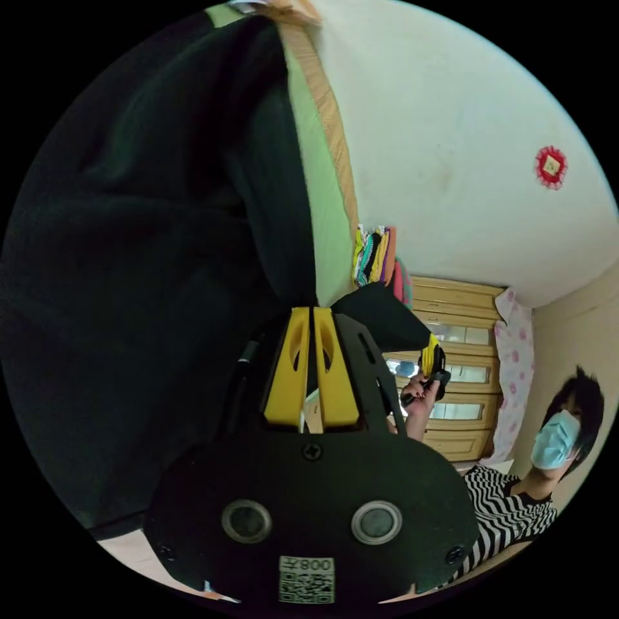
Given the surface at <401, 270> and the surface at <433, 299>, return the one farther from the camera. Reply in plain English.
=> That would be the surface at <433, 299>.
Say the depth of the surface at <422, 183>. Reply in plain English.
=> Maybe 2.2 ft.
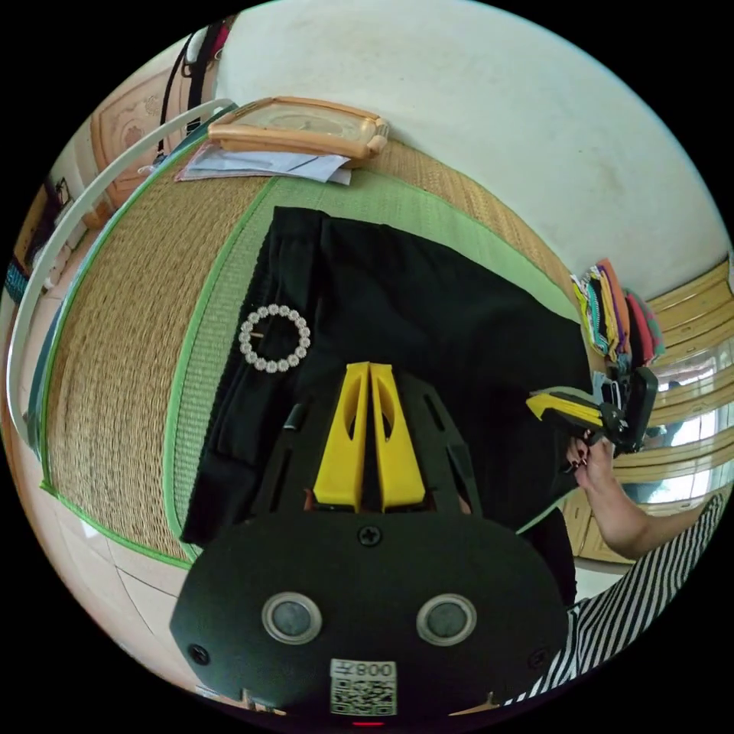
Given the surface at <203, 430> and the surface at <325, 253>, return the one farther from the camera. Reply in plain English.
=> That would be the surface at <325, 253>.
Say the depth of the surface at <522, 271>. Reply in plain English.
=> Maybe 1.6 ft.
